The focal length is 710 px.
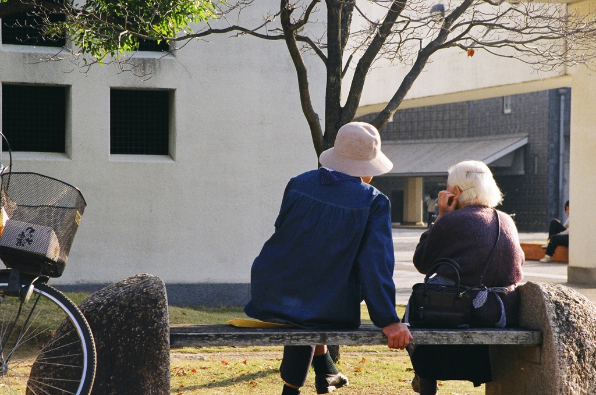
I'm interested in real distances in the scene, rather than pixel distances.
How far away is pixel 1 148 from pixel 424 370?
308 inches

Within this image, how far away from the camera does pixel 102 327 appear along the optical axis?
386 centimetres

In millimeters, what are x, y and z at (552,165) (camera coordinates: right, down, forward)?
(13131, -1651, 36438)

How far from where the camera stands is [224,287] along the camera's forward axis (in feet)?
36.1

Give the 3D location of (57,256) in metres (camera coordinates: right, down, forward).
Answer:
(-1.22, 0.30, 3.60)

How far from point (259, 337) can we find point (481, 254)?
1.38 metres

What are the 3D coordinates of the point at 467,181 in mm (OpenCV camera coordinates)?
(1038, -100, 4324)

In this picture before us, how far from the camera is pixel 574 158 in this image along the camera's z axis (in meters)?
14.1

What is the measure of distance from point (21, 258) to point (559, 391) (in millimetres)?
3038

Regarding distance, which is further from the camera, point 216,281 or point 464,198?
point 216,281

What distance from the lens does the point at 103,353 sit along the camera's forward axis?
3.83m

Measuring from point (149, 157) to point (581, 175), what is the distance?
8.43 meters

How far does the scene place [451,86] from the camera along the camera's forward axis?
15.5m

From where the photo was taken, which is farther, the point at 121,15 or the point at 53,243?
the point at 121,15

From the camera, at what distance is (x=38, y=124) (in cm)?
1058

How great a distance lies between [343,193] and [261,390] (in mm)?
2548

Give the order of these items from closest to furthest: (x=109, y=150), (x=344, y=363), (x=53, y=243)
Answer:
1. (x=53, y=243)
2. (x=344, y=363)
3. (x=109, y=150)

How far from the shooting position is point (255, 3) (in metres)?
11.0

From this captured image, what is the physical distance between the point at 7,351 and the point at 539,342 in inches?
120

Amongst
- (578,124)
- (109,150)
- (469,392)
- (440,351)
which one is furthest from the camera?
(578,124)

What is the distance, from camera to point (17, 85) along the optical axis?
10.5 m

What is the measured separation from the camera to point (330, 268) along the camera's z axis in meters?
3.81

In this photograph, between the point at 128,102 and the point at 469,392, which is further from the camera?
the point at 128,102
